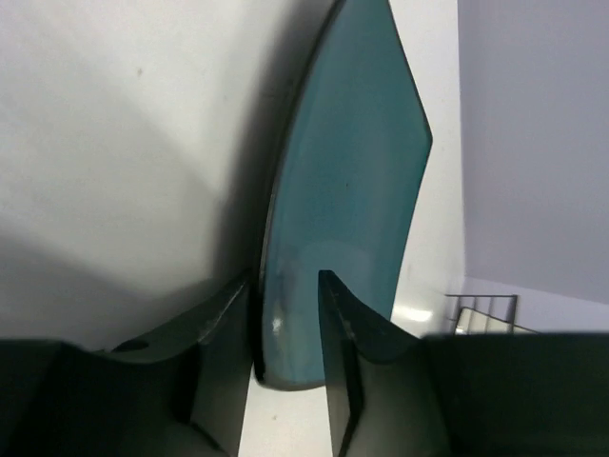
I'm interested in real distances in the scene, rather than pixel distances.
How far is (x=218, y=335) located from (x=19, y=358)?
0.171 ft

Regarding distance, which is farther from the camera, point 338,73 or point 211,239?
point 338,73

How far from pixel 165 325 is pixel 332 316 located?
0.042 metres

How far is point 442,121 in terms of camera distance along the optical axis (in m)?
0.423

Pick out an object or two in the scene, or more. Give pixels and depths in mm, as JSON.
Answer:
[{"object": "plate", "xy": [352, 190], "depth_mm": 192}]

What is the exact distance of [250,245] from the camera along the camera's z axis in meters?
0.145

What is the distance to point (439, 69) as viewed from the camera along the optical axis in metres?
0.379

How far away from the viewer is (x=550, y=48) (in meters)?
0.443

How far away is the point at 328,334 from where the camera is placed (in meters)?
0.108

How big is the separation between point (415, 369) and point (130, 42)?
0.100 meters

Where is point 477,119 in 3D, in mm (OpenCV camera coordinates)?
(277, -180, 576)

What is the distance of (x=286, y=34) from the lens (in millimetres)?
144

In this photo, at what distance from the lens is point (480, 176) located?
2.244 ft

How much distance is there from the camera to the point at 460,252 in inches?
31.03

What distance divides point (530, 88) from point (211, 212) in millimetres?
537

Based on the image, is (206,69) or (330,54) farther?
(330,54)

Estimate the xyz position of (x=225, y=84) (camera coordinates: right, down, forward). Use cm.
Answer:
(-2.5, -5.0, 12.4)

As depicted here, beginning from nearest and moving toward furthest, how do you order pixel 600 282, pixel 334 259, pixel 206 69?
pixel 206 69 → pixel 334 259 → pixel 600 282
